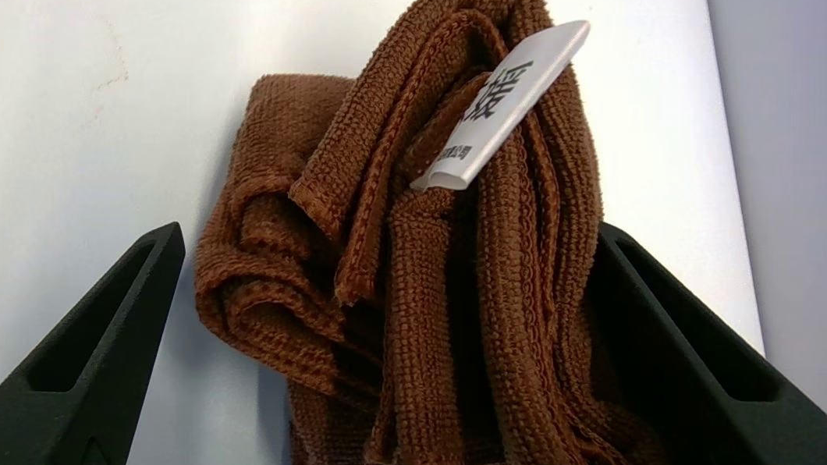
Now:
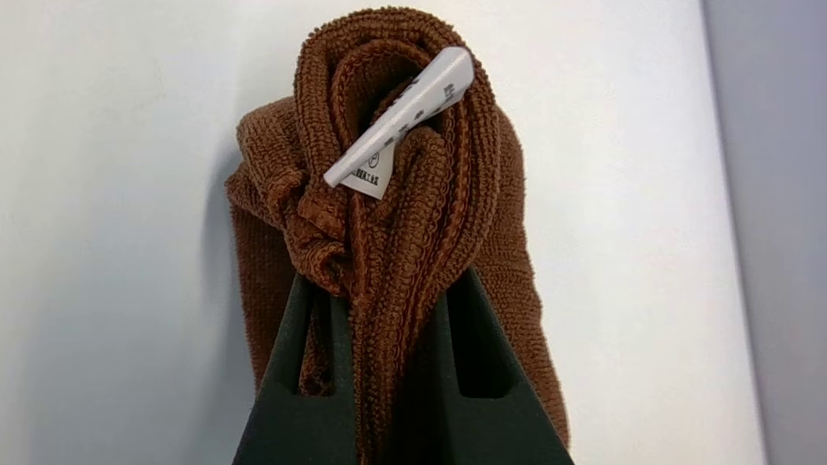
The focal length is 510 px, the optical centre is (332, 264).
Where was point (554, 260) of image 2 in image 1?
hidden
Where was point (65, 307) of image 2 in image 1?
[10, 314]
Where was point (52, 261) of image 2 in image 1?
out of view
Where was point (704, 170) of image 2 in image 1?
[715, 168]
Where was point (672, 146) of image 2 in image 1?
[682, 142]
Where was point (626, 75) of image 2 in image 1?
[633, 67]
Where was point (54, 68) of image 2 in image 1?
[2, 40]
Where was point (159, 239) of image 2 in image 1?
[123, 236]
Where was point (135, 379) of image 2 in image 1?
hidden
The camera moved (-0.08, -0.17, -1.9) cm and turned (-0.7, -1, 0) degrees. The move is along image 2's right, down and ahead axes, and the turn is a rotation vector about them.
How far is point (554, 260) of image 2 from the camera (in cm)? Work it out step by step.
Match in image 1: hidden, so can't triangulate
Depth: about 22.7 cm
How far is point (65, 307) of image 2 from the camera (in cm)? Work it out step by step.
Match in image 1: (10, 314)
Lens distortion: small
Corrected for the turn = (10, 314) rotated by (0.7, 1, 0) degrees = (23, 307)
Parallax in x = 23 - 65 = -42 px
Pixels from centre = 23 - 332 = -309 px
Depth = (focal length * move right - pixels from centre * move ahead) / parallax = (510 * (-0.08) - (-309) * (-1.9)) / (-42) = (-40.8 - 587.1) / (-42) = -627.9 / (-42) = 14.9 cm
